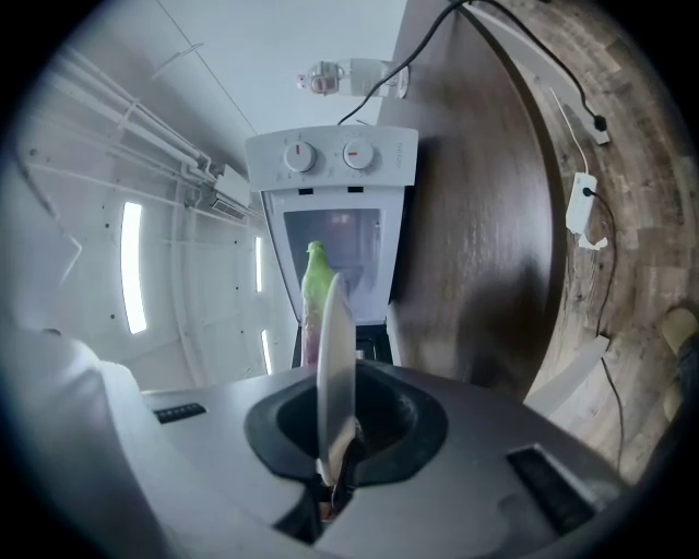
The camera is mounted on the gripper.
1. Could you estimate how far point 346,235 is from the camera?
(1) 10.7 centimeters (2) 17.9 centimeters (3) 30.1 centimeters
(3)
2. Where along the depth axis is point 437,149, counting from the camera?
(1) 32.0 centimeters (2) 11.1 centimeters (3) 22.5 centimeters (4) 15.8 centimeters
(4)
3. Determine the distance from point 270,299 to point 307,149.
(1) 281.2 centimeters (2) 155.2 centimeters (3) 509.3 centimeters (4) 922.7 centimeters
(3)
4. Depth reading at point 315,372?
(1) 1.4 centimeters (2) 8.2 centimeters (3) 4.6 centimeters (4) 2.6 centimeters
(2)
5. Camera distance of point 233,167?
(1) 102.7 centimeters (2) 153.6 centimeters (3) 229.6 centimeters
(3)
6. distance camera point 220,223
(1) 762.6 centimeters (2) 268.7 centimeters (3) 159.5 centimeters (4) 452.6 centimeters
(2)
